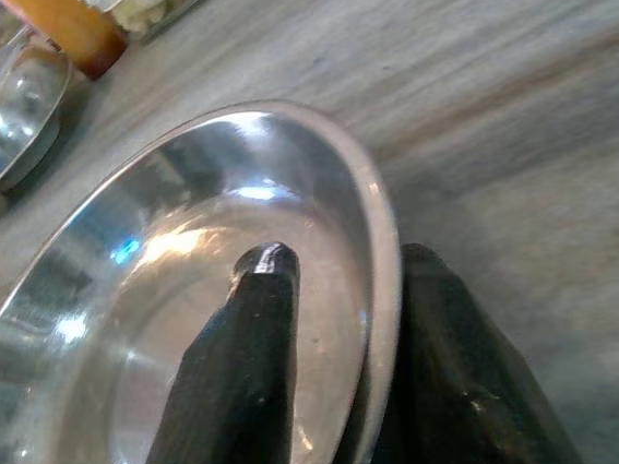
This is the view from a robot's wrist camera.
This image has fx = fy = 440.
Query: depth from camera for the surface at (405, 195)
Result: 0.118 metres.
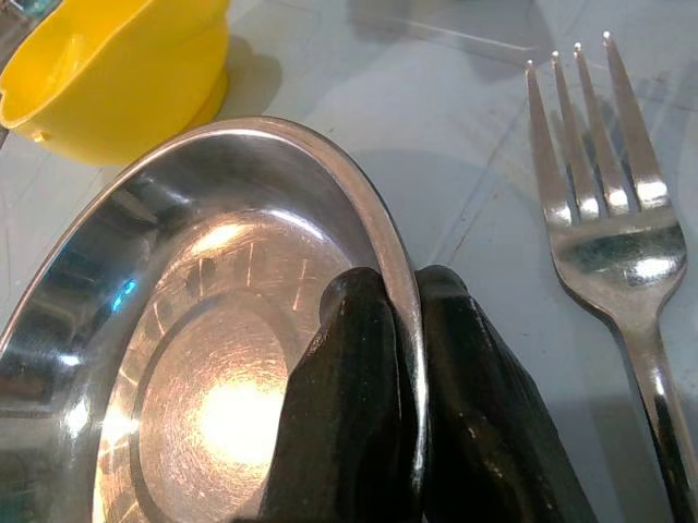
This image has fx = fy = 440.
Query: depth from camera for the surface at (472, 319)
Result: 0.069 metres.
